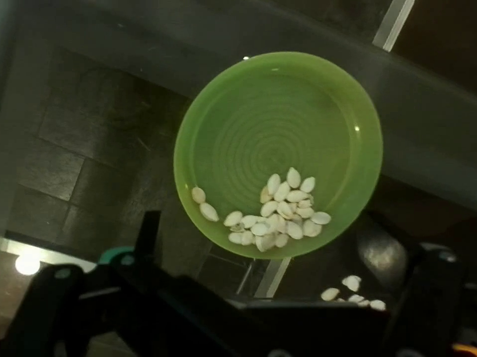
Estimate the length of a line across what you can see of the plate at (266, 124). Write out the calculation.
True size: about 18.9 cm
Edges: (218, 245), (337, 66)
Size in the image = sqrt((337 - 218)^2 + (245 - 66)^2) = 215 px
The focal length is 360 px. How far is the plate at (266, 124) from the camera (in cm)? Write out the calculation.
Depth = focal length * true size / size in the image = 360 * 18.9 / 215 = 31.6 cm
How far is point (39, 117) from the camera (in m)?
0.322
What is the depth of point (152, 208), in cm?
35.6
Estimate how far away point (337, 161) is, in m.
0.345
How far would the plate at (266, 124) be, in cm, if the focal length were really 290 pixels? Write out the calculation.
Depth = focal length * true size / size in the image = 290 * 18.9 / 215 = 25.5 cm
